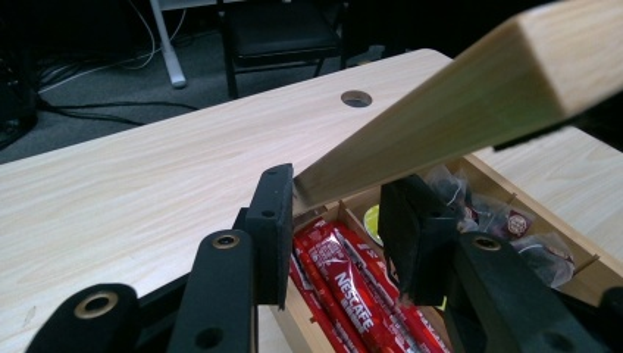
I'd like to know how much farther the surface at (591,214) is than the surface at (46,265) from where the camera is. Answer: 2.6 in
Estimate, in the real 3D scene, the distance from the surface at (591,214) to the surface at (46,265). Answer: 22.6 in
Work out how far the surface at (175,46) is from the camera's viewpoint. Answer: 78.3 in
